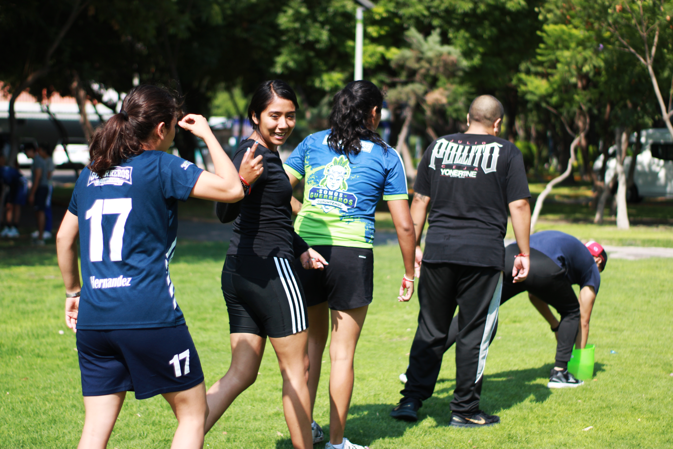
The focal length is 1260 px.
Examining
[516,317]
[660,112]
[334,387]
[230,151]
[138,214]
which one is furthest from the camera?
[230,151]

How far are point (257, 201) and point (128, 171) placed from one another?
47.7 inches

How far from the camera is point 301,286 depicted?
609 cm

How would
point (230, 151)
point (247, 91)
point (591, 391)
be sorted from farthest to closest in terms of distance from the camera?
point (230, 151)
point (247, 91)
point (591, 391)

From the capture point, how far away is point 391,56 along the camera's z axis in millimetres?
37687

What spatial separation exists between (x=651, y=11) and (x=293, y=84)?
19.1m

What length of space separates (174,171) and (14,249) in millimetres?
19394

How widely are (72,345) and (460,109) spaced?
2669 cm

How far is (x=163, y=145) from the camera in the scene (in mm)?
5195

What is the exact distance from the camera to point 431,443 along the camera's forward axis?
749cm

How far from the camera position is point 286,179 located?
19.7ft

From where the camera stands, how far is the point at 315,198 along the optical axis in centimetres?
702

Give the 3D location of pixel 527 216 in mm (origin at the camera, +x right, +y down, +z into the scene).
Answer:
(1194, -51, 7875)

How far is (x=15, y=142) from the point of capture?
2737 centimetres

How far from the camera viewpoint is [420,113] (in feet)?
154

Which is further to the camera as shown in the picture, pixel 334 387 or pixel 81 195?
pixel 334 387

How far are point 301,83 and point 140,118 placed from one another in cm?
3720

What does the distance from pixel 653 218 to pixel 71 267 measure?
112ft

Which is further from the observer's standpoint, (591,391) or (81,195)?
(591,391)

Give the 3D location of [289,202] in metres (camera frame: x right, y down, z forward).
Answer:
(-0.23, -0.11, 6.10)

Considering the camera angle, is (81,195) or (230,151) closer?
(81,195)

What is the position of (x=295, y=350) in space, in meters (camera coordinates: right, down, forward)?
(-0.20, 0.60, 6.02)

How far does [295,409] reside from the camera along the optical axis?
6.09 m
